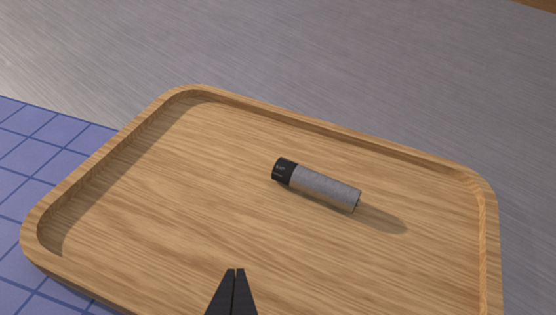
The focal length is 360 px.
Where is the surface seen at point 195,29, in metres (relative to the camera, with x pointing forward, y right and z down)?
(0.345, -0.080, -0.124)

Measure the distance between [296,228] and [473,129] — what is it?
0.17 meters

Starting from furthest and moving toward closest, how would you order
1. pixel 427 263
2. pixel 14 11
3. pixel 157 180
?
pixel 14 11 > pixel 157 180 > pixel 427 263

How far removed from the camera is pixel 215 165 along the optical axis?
0.711ft

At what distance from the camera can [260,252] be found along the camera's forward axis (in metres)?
0.18

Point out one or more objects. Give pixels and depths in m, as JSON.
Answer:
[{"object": "tray", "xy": [288, 241], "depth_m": 0.183}, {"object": "battery", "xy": [316, 184], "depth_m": 0.195}]

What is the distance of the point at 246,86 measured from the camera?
0.930 feet

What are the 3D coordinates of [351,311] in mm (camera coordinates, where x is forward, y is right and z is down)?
(160, 33, 69)

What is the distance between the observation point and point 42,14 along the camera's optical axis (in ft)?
1.12

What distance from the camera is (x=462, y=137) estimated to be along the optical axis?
0.26 meters

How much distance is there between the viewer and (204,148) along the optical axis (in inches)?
8.89

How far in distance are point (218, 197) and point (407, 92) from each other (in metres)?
0.18

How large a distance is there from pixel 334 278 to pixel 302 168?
0.06 metres

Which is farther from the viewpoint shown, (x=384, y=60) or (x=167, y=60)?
(x=384, y=60)

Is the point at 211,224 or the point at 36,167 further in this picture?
the point at 36,167

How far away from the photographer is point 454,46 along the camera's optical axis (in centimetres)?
35.8

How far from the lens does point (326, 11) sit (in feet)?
1.30

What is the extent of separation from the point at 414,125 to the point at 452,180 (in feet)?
0.19
